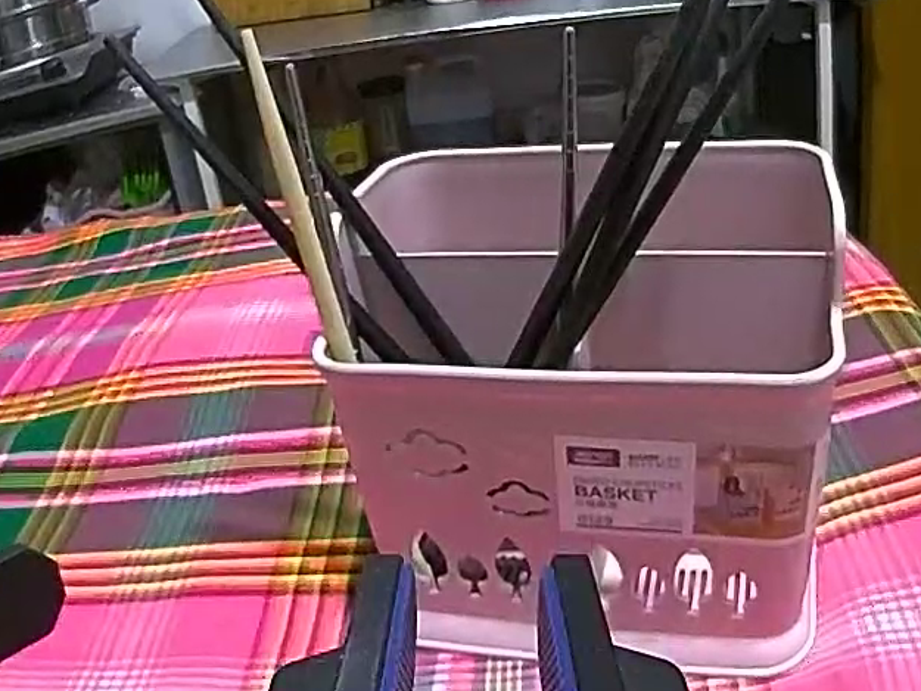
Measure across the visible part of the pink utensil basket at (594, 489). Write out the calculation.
Physical size ≈ 13.5 cm
Edges: (335, 408), (831, 408)
Size in pixels = 831 - 335 = 496 px
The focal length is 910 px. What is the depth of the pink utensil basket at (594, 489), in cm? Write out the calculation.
Depth = focal length · physical size / size in pixels = 910 · 13.5 / 496 = 24.8 cm
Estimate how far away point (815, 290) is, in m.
0.244
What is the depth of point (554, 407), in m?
0.234
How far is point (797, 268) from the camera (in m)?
0.243
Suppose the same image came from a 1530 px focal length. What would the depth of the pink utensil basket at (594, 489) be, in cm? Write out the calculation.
Depth = focal length · physical size / size in pixels = 1530 · 13.5 / 496 = 41.6 cm
